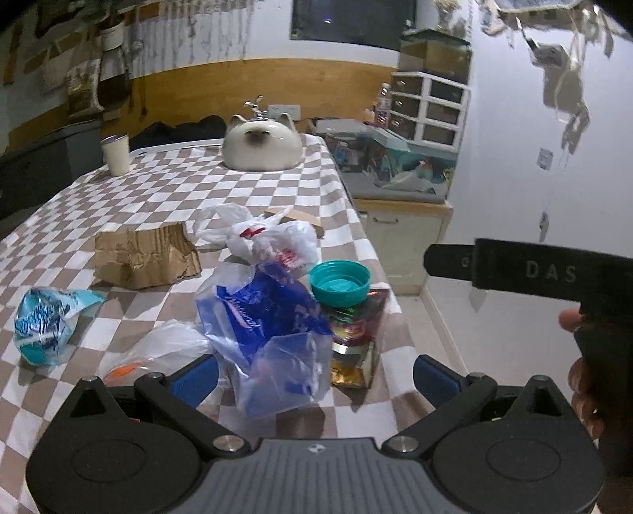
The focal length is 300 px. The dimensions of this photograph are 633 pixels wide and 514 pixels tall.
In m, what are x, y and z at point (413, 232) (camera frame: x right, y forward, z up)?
(0.414, 1.194, 0.235)

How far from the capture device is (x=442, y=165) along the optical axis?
1040 millimetres

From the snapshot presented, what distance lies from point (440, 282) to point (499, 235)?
0.449m

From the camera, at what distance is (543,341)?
24.36 inches

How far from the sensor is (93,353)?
0.197 meters

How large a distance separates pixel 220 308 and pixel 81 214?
1.529ft

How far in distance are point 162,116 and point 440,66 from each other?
1.375m

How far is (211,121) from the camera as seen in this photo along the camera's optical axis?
4.064ft

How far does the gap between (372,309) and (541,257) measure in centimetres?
14.0

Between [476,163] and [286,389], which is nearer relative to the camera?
[286,389]

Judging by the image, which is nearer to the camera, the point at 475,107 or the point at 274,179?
the point at 274,179

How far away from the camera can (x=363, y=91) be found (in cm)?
128.4

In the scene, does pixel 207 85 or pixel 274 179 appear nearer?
pixel 274 179

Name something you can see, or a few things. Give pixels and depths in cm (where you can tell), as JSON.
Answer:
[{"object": "white cup", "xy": [117, 154], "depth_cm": 55.6}, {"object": "colourful box", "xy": [356, 340], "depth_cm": 19.8}, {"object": "white plastic bag", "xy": [269, 237], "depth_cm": 24.4}, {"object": "light-blue wrapper", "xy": [44, 324]}, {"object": "checkered table", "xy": [166, 189], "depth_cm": 48.4}, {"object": "cat-shaped white pot", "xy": [261, 144], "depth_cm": 53.3}]

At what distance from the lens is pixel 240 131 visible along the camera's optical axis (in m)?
0.529

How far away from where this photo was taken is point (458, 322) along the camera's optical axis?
42.91 inches

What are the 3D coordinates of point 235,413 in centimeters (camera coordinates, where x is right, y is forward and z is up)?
(-5.2, 17.6, -8.2)

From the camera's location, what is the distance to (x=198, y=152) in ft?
2.170
